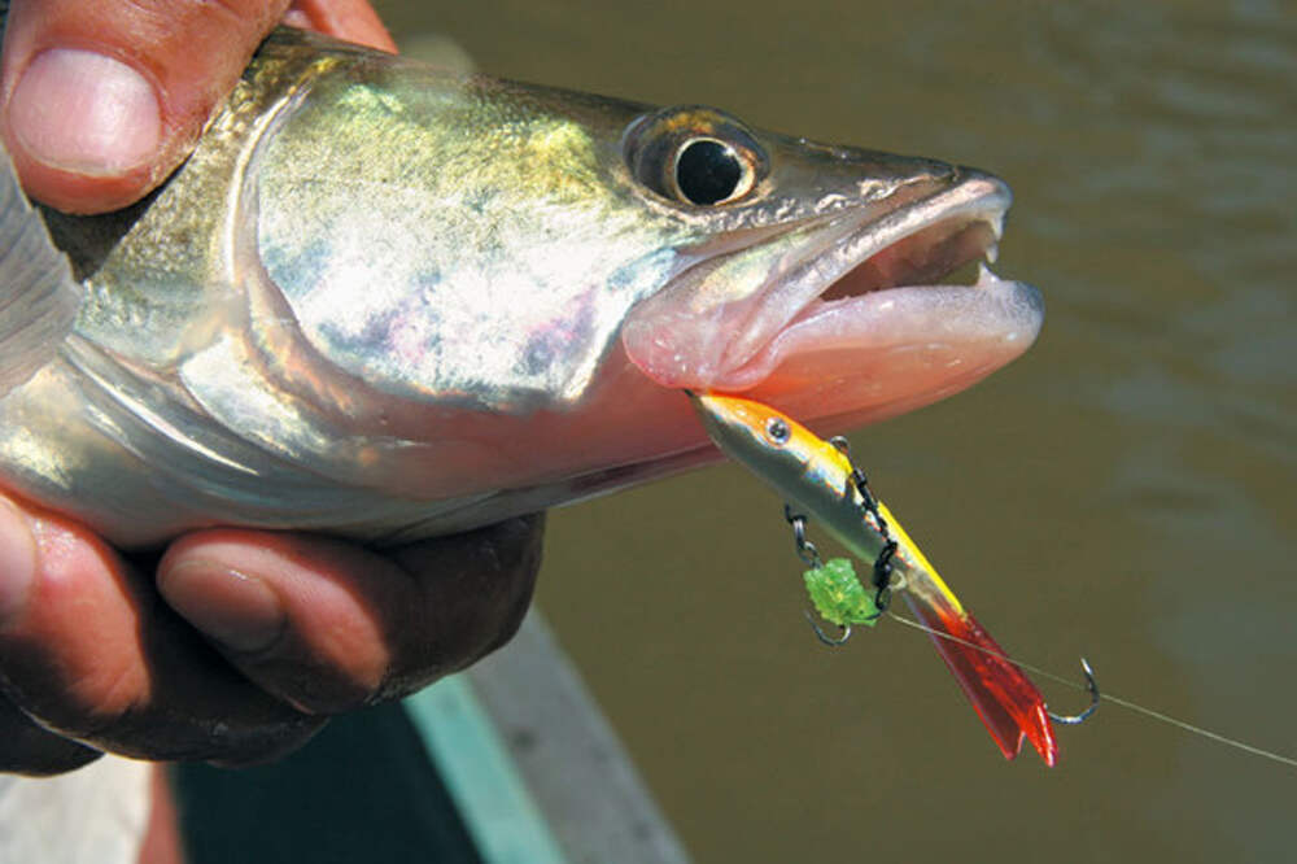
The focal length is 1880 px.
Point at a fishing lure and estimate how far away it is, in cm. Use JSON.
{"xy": [889, 545], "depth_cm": 21.2}
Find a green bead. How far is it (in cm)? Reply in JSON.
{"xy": [841, 594], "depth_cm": 22.3}
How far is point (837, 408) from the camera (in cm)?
22.9
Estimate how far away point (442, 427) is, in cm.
23.1
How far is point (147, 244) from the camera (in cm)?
23.9
